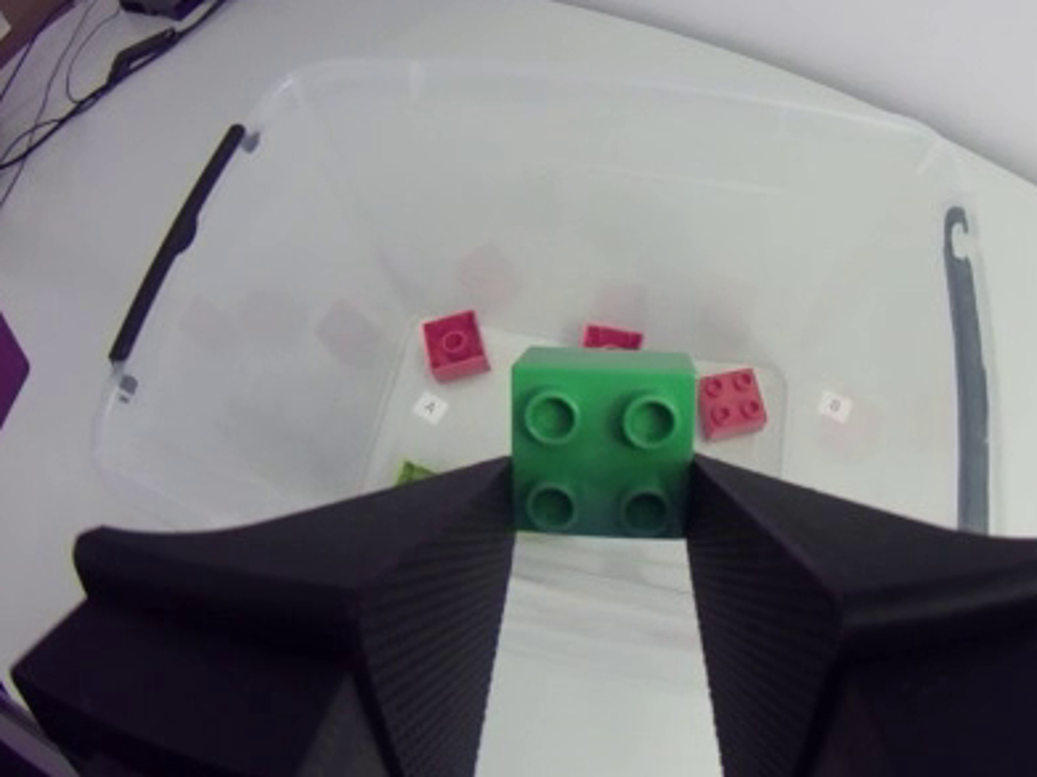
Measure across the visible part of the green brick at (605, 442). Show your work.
Physical span: about 2.9 cm
Endpoints: (512, 438), (690, 446)
Span in pixels = sqrt((690 - 512)^2 + (446 - 438)^2) = 178 px
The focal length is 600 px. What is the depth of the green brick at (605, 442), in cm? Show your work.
Depth = focal length * physical span / span in pixels = 600 * 2.9 / 178 = 9.8 cm
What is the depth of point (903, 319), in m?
0.215
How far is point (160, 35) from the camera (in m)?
0.560
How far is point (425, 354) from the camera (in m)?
0.324
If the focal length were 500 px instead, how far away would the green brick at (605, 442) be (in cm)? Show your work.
Depth = focal length * physical span / span in pixels = 500 * 2.9 / 178 = 8.1 cm
